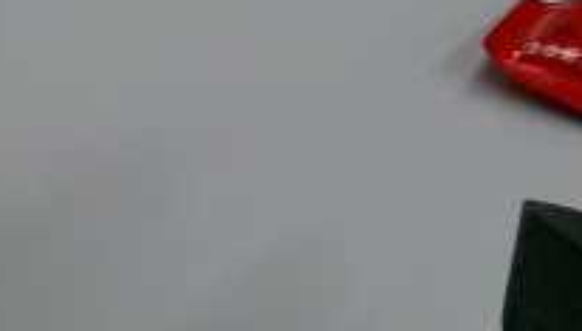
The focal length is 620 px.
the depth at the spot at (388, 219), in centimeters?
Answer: Looks like 19.7 cm.
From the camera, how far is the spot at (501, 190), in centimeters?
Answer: That's 21.3 cm.
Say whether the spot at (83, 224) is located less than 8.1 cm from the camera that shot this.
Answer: No
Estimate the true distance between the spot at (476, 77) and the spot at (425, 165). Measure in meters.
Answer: Around 0.055 m.
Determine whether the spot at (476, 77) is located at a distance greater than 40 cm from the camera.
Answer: No
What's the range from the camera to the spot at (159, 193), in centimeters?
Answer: Maybe 19.0 cm.
